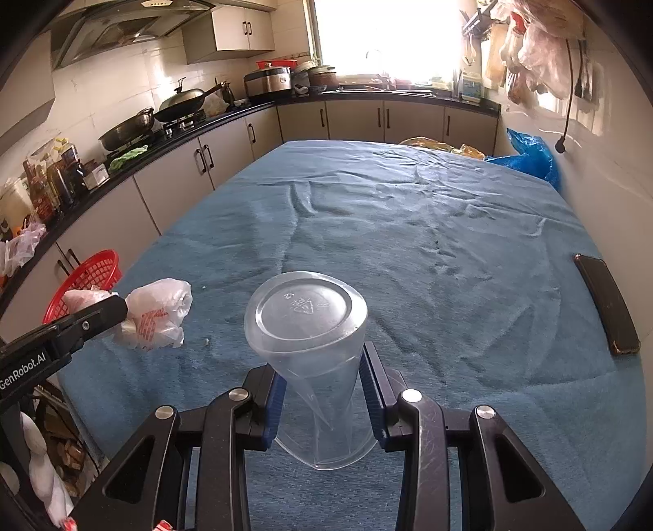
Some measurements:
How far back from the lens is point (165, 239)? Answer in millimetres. 311 millimetres
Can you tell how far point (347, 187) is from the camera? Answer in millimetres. 360 millimetres
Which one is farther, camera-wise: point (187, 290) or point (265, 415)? point (187, 290)
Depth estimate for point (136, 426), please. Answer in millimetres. 134 millimetres
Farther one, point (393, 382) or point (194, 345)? point (194, 345)
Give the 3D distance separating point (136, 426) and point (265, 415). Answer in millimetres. 162 millimetres
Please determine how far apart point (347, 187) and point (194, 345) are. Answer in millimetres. 300 millimetres
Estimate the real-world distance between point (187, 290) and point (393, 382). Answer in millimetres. 144 millimetres
